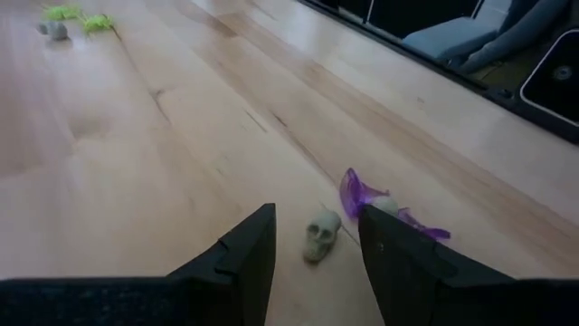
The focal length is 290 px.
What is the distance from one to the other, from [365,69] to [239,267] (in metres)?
0.191

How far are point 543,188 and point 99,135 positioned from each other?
22.4 cm

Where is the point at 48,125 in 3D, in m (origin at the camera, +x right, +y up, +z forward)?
(-0.127, 0.021, 0.151)

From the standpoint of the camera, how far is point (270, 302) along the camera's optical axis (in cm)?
9.9

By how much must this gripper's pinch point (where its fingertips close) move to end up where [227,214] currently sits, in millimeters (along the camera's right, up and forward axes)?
(-37, -1, 12)

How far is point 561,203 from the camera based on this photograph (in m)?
0.137

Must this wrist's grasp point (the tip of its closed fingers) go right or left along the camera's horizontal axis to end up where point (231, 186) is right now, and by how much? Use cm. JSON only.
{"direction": "left", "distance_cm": 3.7}

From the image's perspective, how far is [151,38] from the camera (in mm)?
227

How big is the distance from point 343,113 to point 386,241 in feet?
0.355

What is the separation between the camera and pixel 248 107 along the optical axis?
0.174 metres

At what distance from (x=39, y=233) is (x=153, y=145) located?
0.188 ft

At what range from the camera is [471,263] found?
64 millimetres

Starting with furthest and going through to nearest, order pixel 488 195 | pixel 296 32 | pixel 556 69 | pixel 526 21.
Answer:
pixel 526 21, pixel 296 32, pixel 556 69, pixel 488 195

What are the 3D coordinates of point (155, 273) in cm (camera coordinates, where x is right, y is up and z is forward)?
(-4.8, -3.8, 10.3)

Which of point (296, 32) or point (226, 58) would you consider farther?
point (296, 32)

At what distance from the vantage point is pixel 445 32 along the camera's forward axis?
0.670m

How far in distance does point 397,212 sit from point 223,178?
0.078 metres

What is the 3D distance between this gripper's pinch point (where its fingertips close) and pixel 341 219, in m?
0.015

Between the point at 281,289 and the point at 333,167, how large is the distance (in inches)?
2.51

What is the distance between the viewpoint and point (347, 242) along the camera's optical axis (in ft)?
0.380

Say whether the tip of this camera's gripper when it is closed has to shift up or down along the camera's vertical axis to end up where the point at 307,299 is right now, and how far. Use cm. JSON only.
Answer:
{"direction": "down", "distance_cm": 2.7}

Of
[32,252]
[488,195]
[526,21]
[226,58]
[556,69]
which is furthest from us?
[526,21]

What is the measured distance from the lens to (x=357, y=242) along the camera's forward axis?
0.116m

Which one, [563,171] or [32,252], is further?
[563,171]

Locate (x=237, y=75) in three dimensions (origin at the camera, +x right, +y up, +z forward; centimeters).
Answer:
(-3.7, 6.1, 19.7)

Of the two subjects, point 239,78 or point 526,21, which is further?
point 526,21

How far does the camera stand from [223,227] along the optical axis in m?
0.117
